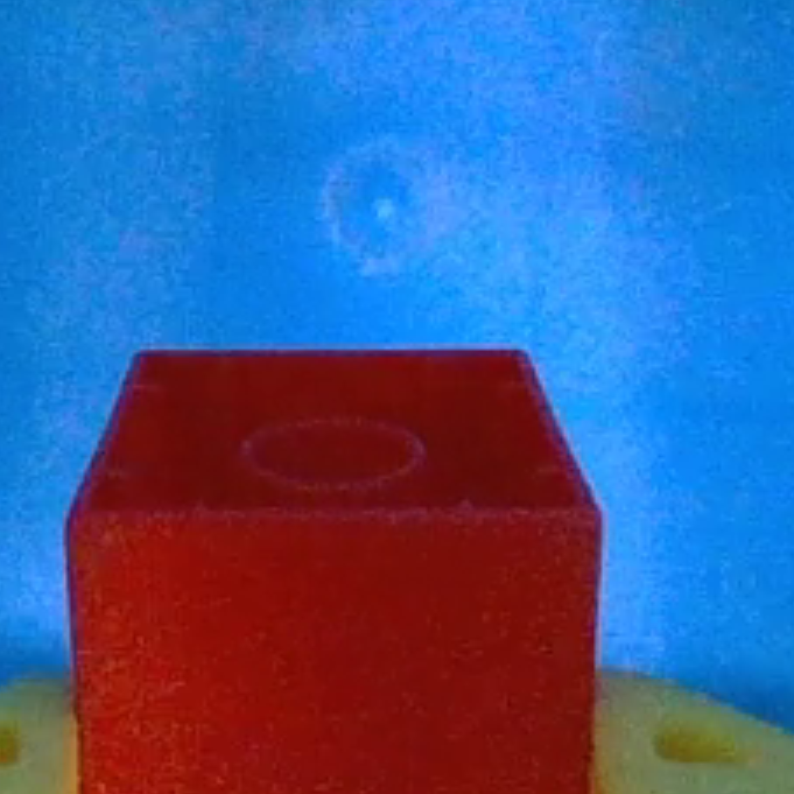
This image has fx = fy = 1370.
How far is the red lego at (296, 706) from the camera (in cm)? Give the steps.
True size ≈ 2.9 cm
Endpoints: (78, 706), (589, 706)
Size in the image = 589 - 78 = 511 px
Distance from the camera = focal length * true size / size in the image = 1370 * 2.9 / 511 = 7.8 cm
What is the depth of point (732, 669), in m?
0.181
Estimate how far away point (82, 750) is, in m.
0.078
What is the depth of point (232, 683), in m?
0.076
